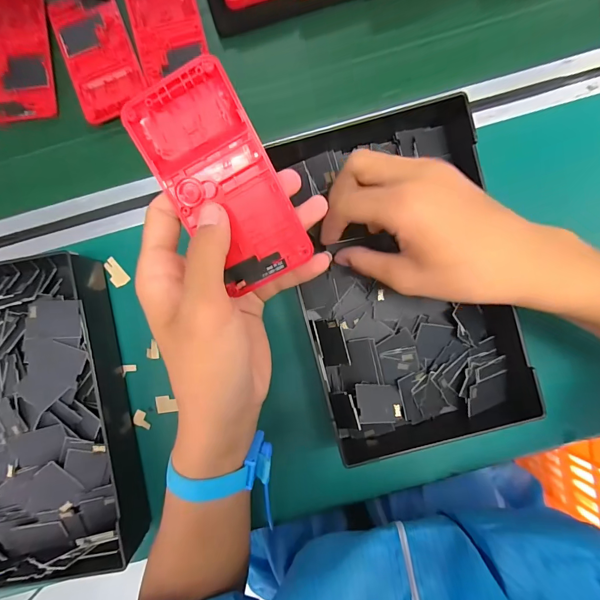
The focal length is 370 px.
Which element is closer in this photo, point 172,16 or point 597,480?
point 172,16

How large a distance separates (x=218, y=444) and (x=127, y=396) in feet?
0.536

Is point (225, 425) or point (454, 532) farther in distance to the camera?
point (454, 532)

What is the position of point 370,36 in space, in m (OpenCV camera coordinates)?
(0.064, -0.241, 0.349)

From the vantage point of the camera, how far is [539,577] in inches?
8.98

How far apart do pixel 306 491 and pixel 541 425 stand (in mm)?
227

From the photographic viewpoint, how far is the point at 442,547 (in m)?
0.264

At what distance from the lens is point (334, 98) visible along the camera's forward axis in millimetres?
349

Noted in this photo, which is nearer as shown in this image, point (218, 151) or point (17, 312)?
point (218, 151)

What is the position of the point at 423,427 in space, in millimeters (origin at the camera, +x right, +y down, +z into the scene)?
(109, 113, 325)

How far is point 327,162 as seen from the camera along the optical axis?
317mm

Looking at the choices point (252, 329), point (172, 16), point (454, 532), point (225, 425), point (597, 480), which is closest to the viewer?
point (225, 425)

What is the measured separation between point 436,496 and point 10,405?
396 millimetres

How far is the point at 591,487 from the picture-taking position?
0.516 meters

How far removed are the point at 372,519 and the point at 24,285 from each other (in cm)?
39.4

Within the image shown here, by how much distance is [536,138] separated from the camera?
545 mm

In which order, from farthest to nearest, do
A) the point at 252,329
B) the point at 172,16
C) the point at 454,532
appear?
the point at 172,16 > the point at 454,532 > the point at 252,329

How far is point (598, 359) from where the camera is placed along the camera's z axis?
12.99 inches

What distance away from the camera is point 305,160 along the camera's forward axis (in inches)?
12.44

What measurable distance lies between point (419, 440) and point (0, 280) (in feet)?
1.288

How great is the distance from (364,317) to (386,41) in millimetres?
254

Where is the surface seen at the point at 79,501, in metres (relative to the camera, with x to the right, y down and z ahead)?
(-0.179, 0.164, 0.284)

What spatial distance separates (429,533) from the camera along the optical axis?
274 mm
